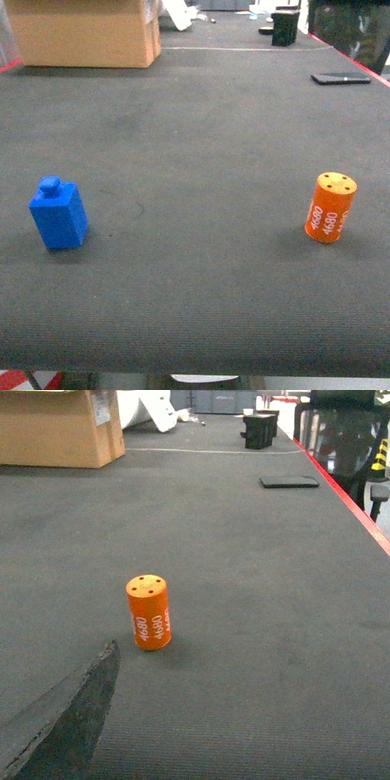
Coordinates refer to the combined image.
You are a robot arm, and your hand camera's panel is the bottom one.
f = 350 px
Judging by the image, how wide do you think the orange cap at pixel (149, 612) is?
4.2 centimeters
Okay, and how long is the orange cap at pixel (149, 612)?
9.1 centimeters
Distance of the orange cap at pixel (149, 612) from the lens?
38.4 centimeters
